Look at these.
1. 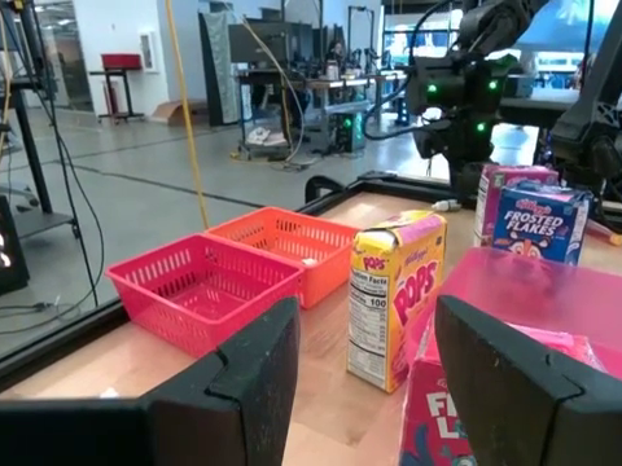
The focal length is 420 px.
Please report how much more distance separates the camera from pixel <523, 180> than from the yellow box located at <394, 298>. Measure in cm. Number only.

13.4

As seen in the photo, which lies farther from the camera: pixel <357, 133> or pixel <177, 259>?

pixel <357, 133>

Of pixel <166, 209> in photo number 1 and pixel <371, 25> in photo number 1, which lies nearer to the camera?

pixel <166, 209> in photo number 1

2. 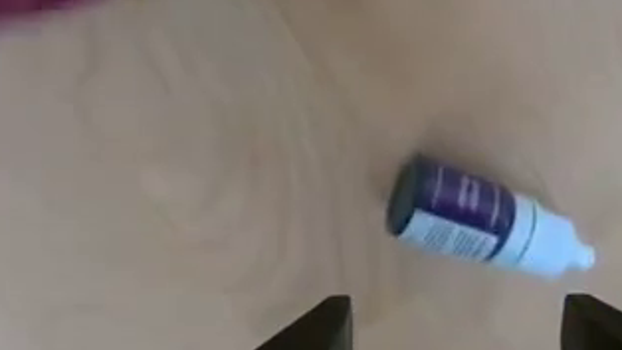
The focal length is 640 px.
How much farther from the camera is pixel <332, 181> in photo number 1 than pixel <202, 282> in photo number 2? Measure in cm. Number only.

58.7

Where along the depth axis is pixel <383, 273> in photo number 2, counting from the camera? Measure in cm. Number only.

15.8

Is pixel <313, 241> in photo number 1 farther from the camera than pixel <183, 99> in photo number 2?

yes

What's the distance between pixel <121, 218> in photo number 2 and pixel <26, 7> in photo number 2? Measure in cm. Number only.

4.8

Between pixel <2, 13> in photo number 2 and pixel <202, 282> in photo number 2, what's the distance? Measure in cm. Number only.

7.1

